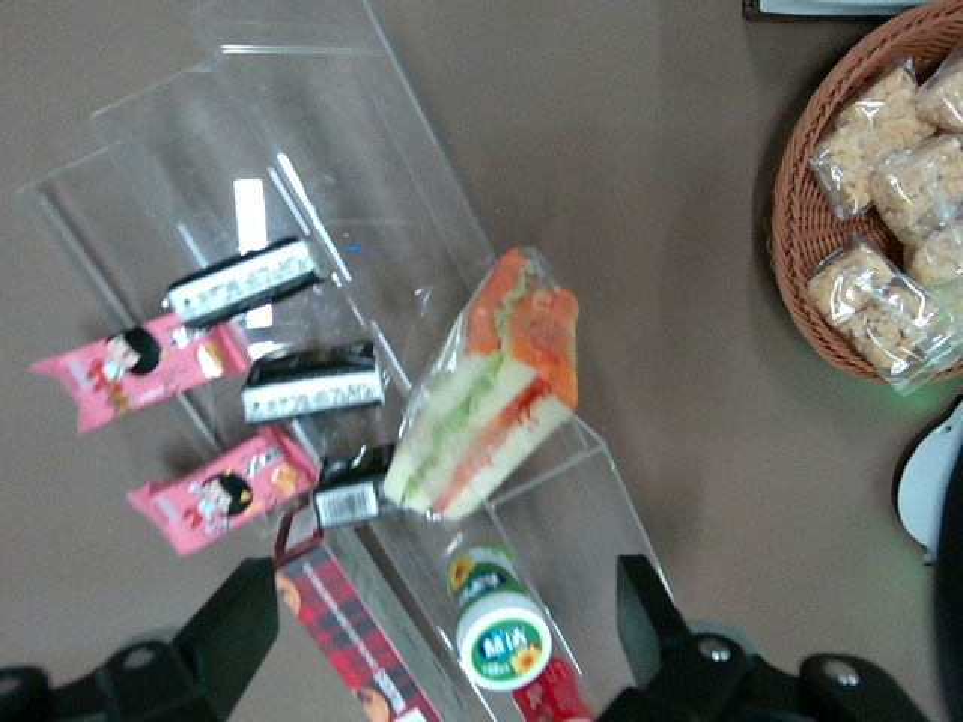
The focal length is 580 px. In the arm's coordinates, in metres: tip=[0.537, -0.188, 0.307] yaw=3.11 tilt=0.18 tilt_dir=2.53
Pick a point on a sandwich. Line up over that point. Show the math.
Sandwich: at (489, 388)
Where the gripper would land: (432, 432)
Error right in the image ≈ 0.021 m
Error up in the image ≈ 0.028 m
Image right, in the arm's axes = (cos(yaw), sin(yaw)) = (cos(3.11), sin(3.11)) = (-1.000, 0.032)
Image up, in the arm's axes = (-sin(yaw), cos(yaw)) = (-0.032, -1.000)
Move = error right · image right + error up · image up = 0.021 · (-1.000, 0.032) + 0.028 · (-0.032, -1.000) = (-0.022, -0.027) m
Goal = tip + move = (0.537, -0.188) + (-0.022, -0.027) = (0.515, -0.215) m
Distance to move = √((-0.022)² + (-0.027)²) = 0.035 m
Lined up to begin with (within 0.02 m)? 0.035 ≥ 0.02, so no
